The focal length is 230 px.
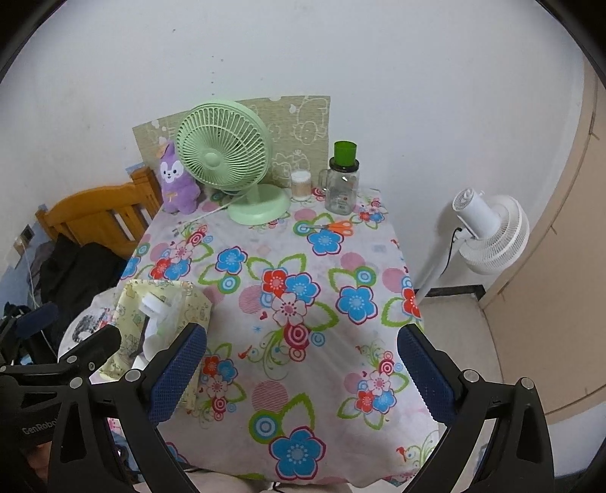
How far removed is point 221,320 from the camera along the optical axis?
418mm

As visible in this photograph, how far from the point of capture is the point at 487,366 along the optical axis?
915 mm

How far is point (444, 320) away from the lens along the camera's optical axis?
114.9 cm

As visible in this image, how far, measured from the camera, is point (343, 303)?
1.428 feet

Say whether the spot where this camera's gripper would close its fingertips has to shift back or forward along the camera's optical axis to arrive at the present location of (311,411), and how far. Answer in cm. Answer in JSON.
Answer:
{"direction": "forward", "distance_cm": 17.8}

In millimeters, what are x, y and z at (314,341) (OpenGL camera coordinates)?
(24, -142, -387)

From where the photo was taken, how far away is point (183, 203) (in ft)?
1.997

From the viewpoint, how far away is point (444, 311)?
3.882 feet

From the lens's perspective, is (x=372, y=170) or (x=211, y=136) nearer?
(x=211, y=136)

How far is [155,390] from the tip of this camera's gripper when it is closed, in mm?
87

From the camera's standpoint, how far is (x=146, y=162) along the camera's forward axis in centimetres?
60.1

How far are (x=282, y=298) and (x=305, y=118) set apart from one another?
46.2 cm

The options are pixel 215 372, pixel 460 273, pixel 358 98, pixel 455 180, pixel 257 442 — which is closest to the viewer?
pixel 257 442

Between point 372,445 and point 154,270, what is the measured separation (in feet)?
1.953

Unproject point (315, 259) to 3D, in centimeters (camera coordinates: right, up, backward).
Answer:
(3.1, 0.0, -50.8)

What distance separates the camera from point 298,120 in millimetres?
543

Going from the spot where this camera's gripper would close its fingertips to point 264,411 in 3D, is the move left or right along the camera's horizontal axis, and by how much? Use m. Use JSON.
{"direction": "left", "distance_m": 0.058}

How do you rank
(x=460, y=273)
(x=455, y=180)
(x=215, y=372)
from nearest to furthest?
(x=215, y=372) → (x=455, y=180) → (x=460, y=273)

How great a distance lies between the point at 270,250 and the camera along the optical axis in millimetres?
530

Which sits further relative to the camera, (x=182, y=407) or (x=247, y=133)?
(x=247, y=133)

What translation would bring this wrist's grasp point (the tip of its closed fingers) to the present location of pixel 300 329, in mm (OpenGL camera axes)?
(-3, -87, -271)

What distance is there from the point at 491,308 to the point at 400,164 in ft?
3.682

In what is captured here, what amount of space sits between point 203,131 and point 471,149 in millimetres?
775

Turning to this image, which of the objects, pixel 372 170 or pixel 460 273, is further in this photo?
pixel 460 273

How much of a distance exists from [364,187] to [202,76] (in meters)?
0.584

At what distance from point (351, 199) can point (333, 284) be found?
0.233 metres

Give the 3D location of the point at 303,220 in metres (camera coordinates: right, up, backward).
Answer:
(0.005, 0.100, -0.593)
